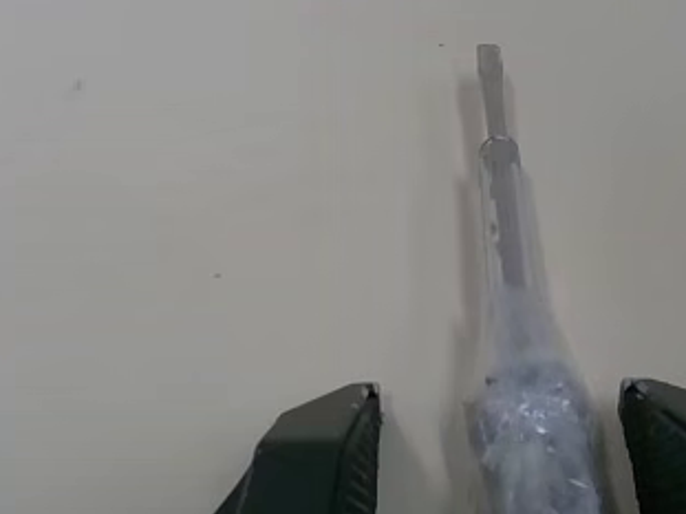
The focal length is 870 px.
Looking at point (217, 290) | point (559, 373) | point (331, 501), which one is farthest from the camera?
point (217, 290)

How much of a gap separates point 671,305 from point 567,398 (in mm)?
25

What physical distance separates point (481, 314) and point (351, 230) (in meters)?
0.022

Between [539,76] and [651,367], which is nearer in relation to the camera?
[651,367]

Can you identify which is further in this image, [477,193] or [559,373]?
[477,193]

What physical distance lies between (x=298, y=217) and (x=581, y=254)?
0.129 feet

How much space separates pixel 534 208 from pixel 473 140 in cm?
1.6

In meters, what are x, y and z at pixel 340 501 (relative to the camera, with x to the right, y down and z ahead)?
(0.000, 0.021, 0.074)

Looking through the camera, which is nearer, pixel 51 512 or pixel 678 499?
pixel 678 499

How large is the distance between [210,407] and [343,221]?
32mm

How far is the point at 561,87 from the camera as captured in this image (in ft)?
0.444

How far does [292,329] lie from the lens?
0.113m

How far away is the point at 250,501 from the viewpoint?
0.073 meters

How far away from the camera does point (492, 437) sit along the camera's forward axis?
0.094m

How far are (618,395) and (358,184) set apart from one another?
0.048m

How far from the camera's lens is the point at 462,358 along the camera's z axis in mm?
108

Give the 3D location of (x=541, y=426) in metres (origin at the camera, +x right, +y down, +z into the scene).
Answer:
(0.022, 0.019, 0.093)

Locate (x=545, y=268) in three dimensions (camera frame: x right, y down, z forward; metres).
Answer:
(0.027, 0.002, 0.115)

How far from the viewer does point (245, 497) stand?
0.074m

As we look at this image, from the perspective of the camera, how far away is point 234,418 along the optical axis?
0.105m

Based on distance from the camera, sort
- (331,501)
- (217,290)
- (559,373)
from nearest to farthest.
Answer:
(331,501) < (559,373) < (217,290)

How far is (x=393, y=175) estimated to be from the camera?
127 mm

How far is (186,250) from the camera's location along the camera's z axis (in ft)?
0.401
